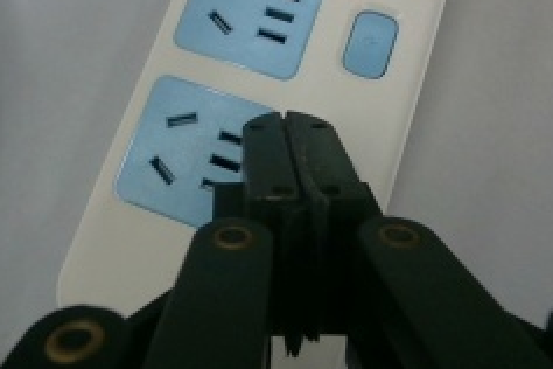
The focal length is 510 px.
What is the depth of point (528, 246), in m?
0.149
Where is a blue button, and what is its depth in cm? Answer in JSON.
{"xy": [374, 26], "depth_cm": 13.8}
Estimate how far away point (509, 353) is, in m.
0.051
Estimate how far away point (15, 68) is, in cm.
17.1
